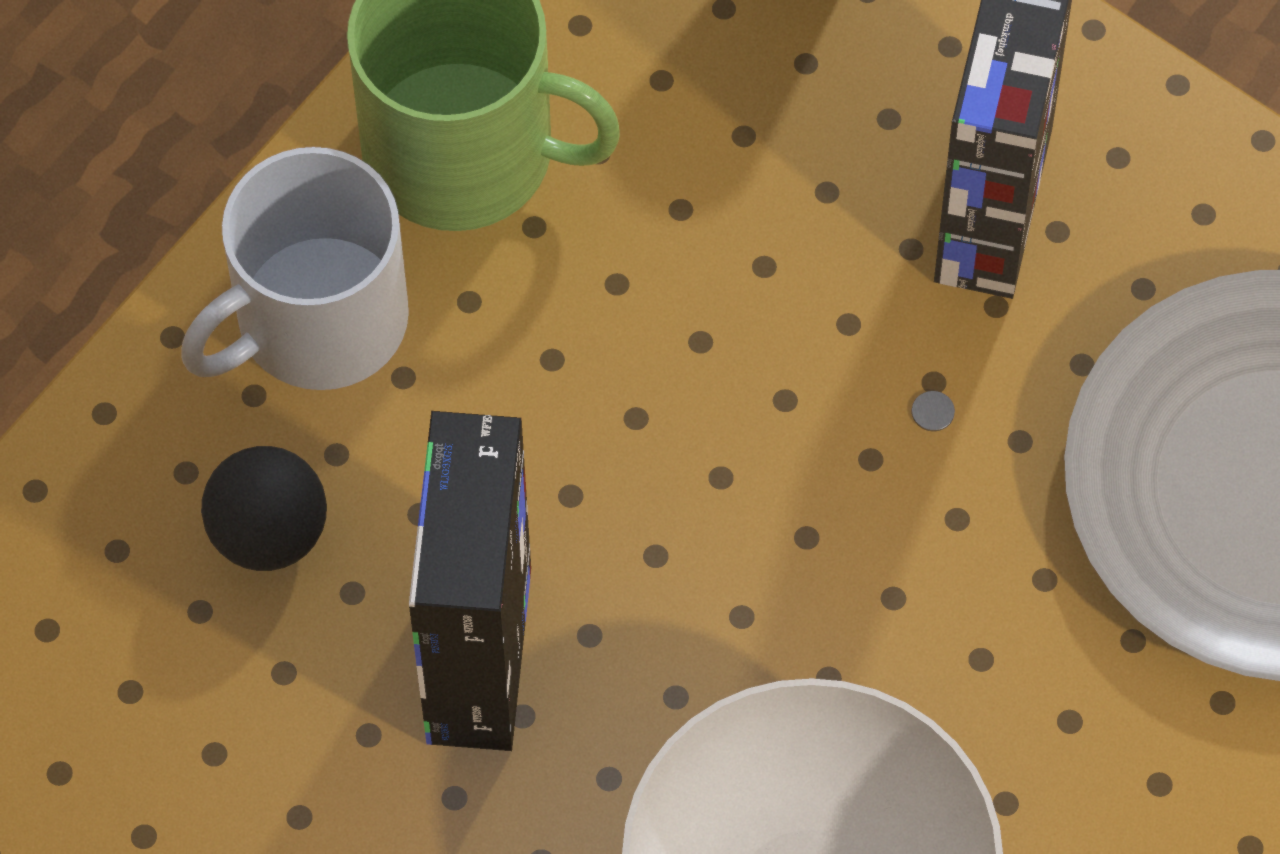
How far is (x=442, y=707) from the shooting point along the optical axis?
2163 mm

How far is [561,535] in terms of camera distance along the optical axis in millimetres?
2250

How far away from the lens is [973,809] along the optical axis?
2.145m

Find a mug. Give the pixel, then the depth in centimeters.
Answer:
[461, 77], 234.3 centimeters

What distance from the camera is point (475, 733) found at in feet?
7.181

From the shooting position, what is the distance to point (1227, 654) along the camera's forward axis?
7.230ft

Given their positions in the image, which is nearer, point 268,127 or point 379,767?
point 379,767

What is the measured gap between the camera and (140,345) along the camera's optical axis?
7.514 feet

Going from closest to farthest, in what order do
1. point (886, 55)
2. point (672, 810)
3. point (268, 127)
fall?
1. point (672, 810)
2. point (886, 55)
3. point (268, 127)

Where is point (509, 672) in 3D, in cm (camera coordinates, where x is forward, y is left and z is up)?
(214.3, 5.7, -10.7)

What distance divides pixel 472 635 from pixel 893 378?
296 mm

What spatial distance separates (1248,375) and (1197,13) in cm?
93.8

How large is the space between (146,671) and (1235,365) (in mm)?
520

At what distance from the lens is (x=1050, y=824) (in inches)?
86.24

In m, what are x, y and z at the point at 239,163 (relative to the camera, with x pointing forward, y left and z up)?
(3.138, 0.256, 0.168)

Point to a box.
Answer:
(471,580)

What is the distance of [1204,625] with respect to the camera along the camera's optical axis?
7.265 feet

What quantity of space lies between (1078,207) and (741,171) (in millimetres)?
160

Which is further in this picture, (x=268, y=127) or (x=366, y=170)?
(x=268, y=127)
